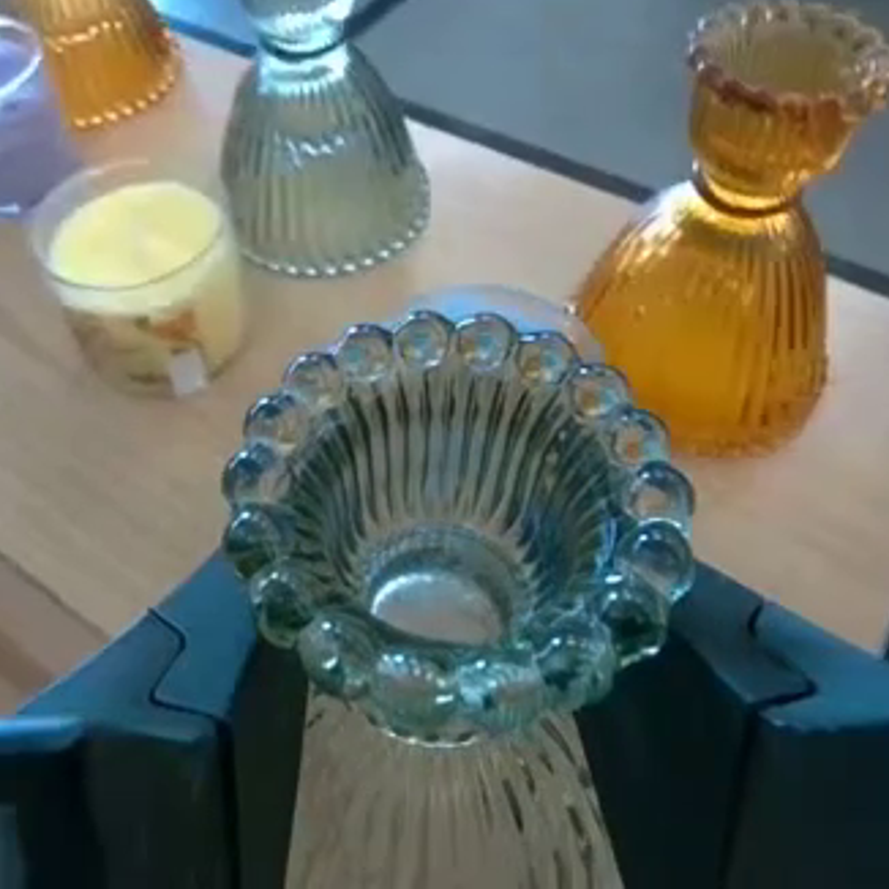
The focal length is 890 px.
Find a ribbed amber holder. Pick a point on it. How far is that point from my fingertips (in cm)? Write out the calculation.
Where the fingertips would meet: at (442, 549), depth ~ 10.9 cm
Ribbed amber holder: at (702, 298), depth ~ 20.2 cm
Forward = object depth - fingertip depth = 20.2 - 10.9 = 9.3 cm
Right of the fingertips ~ 6.8 cm
Down from the fingertips ~ -4.1 cm
Distance = sqrt(forward**2 + right**2 + down**2) = sqrt(9.3**2 + 6.8**2 + (-4.1)**2) = 12.2 cm
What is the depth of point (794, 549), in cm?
19.9
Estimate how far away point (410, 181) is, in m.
0.264
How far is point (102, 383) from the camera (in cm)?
24.1
